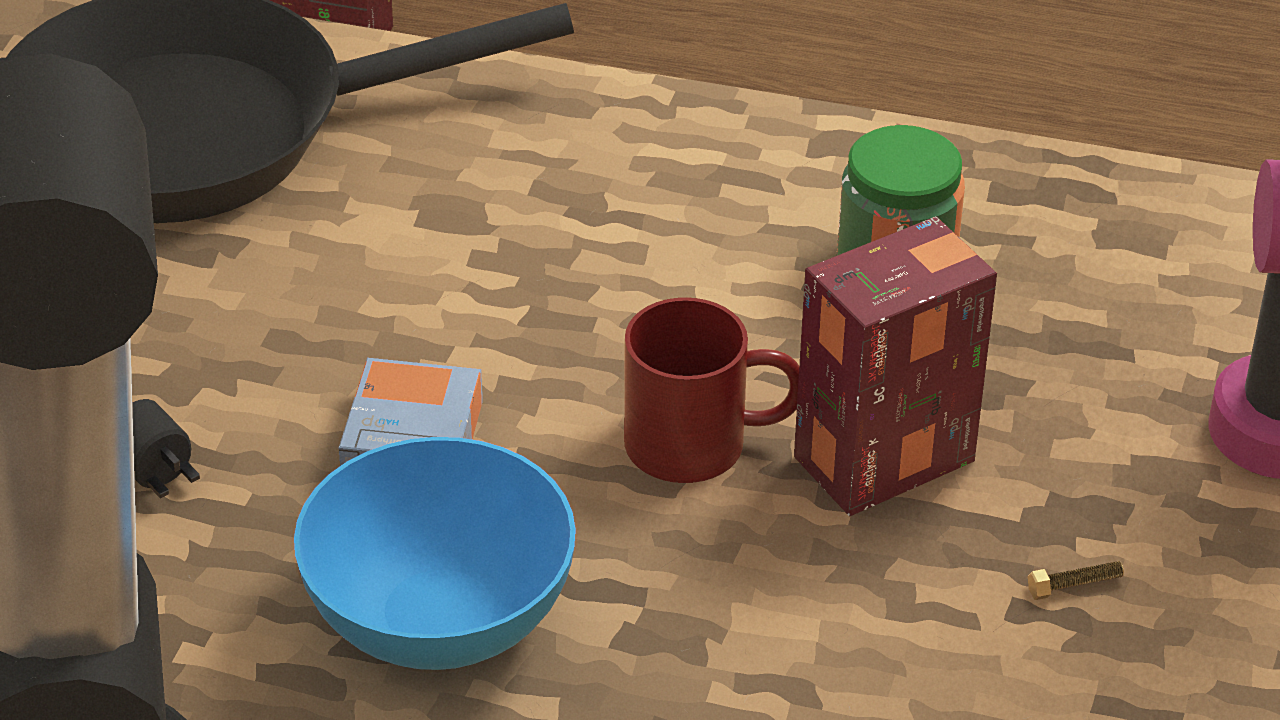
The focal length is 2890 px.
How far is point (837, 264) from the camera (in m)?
1.694
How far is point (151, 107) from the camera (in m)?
2.050
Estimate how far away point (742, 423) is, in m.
1.782
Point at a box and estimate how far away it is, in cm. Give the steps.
Position in the image: (892, 364)
Edges: (886, 499), (903, 229)
Span in the image = √((903 - 886)² + (499 - 229)²) = 271 px
Physical span ≈ 17.0 cm
Distance from the camera = focal length · physical span / span in the image = 2890 · 17.0 / 271 = 181.3 cm
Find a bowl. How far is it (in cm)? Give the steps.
Position in the image: (435, 550)
Edges: (295, 553), (572, 553)
Span in the image = 572 - 295 = 277 px
Physical span ≈ 15.9 cm
Distance from the camera = focal length · physical span / span in the image = 2890 · 15.9 / 277 = 165.9 cm
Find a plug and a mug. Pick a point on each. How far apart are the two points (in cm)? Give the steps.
Plug: at (159, 448), depth ≈ 175.0 cm
Mug: at (698, 408), depth ≈ 173.8 cm
Difference across the image ≈ 32.7 cm
Depth difference = 175.0 - 173.8 = 1.2 cm
Straight-line distance = √(difference across the image² + depth difference²) = √(32.7² + 1.2²) = 32.7 cm
